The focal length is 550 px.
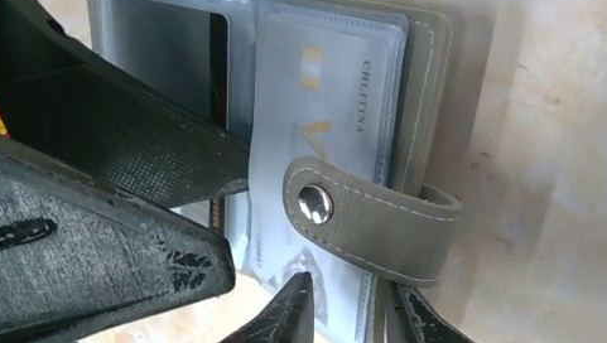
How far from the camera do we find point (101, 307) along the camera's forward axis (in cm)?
11.5

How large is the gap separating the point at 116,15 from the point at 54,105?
0.163 feet

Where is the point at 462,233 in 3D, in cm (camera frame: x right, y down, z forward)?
(4.4, 1.7, 14.7)

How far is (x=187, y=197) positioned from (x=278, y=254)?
3.6 cm

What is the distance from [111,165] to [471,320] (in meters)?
0.122

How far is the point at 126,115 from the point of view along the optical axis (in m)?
0.178

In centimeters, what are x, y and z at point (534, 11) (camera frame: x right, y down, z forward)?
(5.3, -3.7, 12.3)

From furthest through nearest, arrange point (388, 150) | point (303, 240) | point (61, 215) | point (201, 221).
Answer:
point (201, 221) → point (303, 240) → point (388, 150) → point (61, 215)

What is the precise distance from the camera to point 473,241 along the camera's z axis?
0.474ft

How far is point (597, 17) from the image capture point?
0.114m

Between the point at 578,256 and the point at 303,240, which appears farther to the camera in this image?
the point at 303,240

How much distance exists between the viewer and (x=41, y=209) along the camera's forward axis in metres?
0.108

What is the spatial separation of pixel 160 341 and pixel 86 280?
17.0cm

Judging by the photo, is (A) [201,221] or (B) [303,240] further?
(A) [201,221]

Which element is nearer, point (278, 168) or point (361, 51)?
point (361, 51)

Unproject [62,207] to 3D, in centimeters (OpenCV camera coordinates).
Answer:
(-4.5, 0.7, 10.8)

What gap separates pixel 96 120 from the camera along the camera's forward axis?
179mm

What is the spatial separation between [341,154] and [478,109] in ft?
0.123

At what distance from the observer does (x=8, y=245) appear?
0.110 metres

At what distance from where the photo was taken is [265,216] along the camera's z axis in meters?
0.177

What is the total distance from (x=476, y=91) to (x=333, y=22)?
4.0 centimetres

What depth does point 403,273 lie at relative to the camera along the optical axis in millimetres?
127

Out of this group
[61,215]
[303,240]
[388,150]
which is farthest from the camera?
[303,240]
